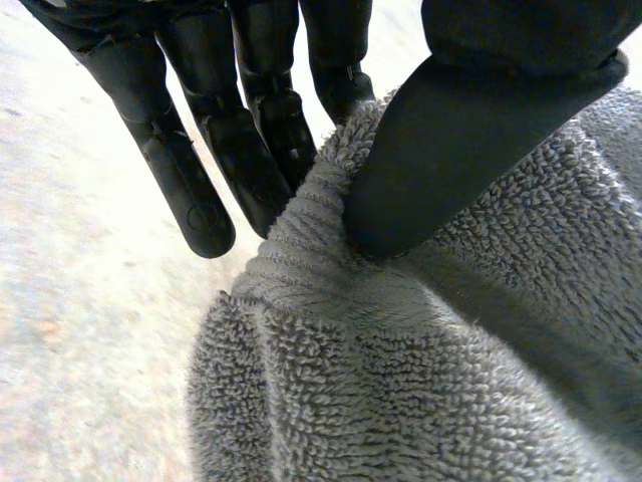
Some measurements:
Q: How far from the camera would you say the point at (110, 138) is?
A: about 665 millimetres
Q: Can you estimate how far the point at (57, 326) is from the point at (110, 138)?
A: about 317 millimetres
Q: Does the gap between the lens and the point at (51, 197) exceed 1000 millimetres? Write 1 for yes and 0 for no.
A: 0
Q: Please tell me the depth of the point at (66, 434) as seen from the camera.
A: about 553 millimetres
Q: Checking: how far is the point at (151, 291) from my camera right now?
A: about 643 millimetres
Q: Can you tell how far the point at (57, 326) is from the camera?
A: about 574 millimetres
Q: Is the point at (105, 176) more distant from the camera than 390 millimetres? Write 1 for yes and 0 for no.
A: 1
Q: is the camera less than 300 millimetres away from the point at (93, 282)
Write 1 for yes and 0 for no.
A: 0
